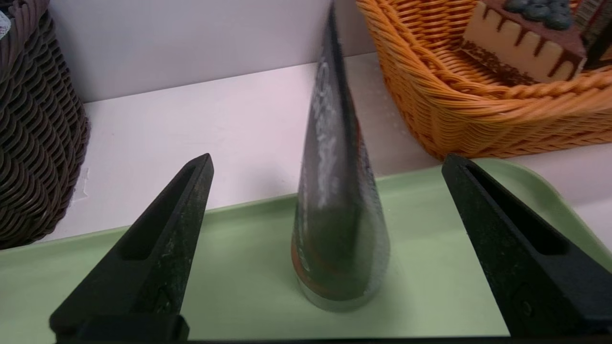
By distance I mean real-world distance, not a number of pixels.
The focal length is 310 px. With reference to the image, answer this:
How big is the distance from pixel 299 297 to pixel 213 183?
0.10 meters

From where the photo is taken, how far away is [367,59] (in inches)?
12.11

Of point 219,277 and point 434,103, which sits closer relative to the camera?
point 434,103

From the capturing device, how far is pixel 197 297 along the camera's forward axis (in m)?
0.17

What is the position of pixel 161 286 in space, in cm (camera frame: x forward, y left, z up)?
(7.4, 3.4, -2.8)

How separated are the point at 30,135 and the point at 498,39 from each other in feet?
1.10

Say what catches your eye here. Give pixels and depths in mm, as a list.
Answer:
- black cone-shaped tube (334, 206): 77 mm
- green tray (239, 267): 184 mm

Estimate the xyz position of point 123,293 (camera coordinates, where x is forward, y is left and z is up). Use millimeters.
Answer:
(64, 38, -26)

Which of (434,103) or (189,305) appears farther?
(189,305)

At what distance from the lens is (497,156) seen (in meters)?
0.22

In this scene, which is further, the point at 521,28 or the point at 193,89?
the point at 193,89

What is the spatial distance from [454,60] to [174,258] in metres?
0.29

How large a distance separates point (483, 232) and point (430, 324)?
3.42 inches

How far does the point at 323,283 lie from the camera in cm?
12.3

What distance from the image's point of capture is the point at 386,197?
0.20 metres

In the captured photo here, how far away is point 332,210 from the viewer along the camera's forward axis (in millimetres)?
79

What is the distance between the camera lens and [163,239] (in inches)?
3.05

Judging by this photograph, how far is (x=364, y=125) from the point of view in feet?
0.82
